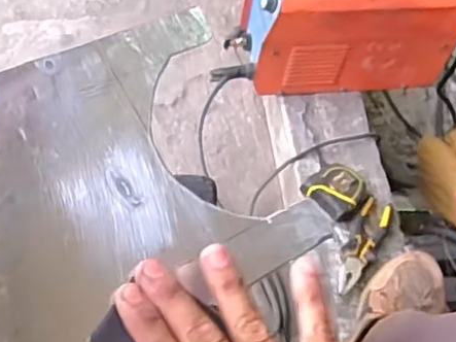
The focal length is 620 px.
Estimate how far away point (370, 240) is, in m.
0.903
